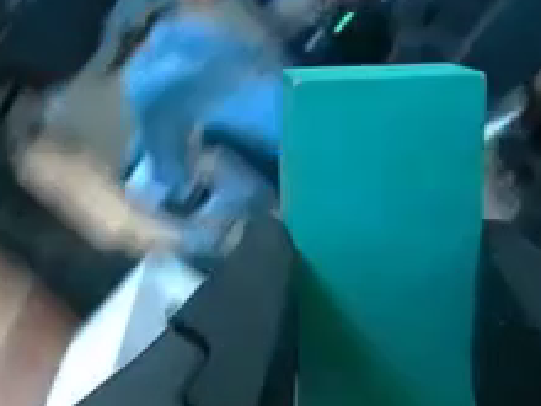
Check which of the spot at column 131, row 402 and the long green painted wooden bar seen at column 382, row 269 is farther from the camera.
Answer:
The long green painted wooden bar seen at column 382, row 269.
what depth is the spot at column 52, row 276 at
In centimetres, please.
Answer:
Approximately 58.0 cm.
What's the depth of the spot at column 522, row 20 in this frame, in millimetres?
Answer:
Approximately 173 mm.
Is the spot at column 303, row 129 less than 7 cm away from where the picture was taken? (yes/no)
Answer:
No.
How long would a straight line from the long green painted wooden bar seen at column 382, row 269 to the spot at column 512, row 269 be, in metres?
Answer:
Approximately 0.018 m.
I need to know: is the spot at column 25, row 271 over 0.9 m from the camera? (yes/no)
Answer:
No.
